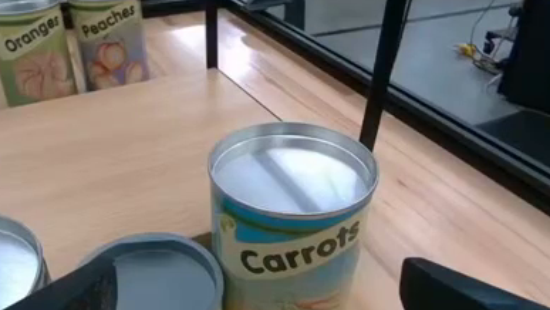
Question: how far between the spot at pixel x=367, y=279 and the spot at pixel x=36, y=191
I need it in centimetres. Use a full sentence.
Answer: The distance from the spot at pixel x=367, y=279 to the spot at pixel x=36, y=191 is 19.6 centimetres.

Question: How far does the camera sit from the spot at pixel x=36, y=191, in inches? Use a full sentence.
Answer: The camera sees the spot at pixel x=36, y=191 at a depth of 9.8 inches.

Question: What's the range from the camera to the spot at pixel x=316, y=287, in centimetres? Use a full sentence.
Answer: The estimated depth of the spot at pixel x=316, y=287 from the camera is 18.2 centimetres.

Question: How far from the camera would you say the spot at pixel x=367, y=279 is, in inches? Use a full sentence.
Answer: The depth of the spot at pixel x=367, y=279 is 10.3 inches.

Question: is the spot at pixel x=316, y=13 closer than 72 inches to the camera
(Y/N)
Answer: N

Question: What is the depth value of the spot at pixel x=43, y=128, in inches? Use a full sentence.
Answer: In this image, the depth of the spot at pixel x=43, y=128 is roughly 12.2 inches.

